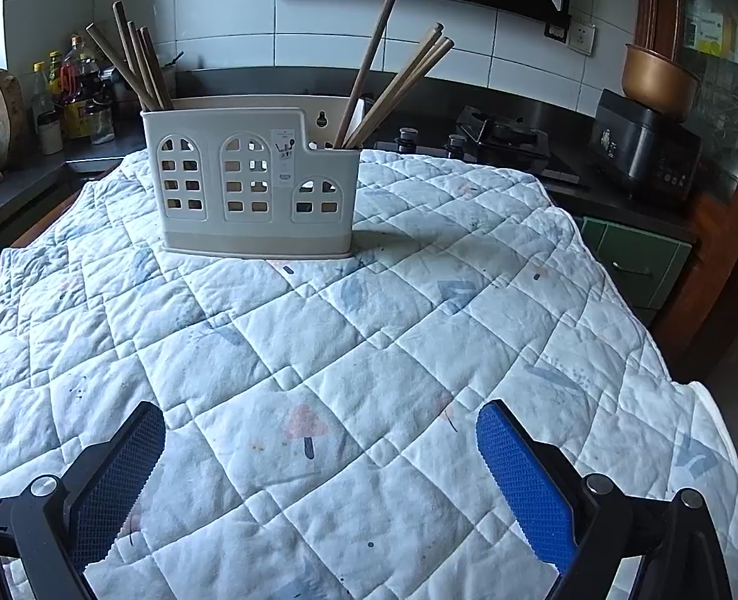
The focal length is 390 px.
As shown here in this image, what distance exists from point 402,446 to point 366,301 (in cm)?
13.5

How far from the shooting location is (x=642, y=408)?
0.824 feet

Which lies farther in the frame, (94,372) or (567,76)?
(567,76)

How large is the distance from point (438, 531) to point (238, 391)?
150mm

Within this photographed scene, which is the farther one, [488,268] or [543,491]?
[488,268]

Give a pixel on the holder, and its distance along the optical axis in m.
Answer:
(253,183), 0.313 m

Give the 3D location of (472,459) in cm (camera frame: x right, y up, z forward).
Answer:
(6.5, -9.6, 21.6)

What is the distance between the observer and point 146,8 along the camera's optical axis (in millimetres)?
814

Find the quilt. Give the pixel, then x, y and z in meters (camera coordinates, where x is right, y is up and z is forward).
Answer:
(319, 372), at (-0.033, -0.049, 0.257)

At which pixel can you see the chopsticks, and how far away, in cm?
(404, 81), 25.9 cm

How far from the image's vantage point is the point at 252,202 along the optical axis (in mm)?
321

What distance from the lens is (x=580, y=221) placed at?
0.722 meters

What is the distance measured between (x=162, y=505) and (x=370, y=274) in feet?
0.838

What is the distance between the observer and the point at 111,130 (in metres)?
0.727

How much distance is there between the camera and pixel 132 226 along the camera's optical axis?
0.381 meters

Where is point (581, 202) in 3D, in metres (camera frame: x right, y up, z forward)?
(0.446, 0.197, 0.701)

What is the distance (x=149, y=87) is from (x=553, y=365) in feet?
1.352

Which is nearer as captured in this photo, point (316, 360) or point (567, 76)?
point (316, 360)

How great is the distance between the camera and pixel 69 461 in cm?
16.9

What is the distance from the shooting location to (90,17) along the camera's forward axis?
764 mm
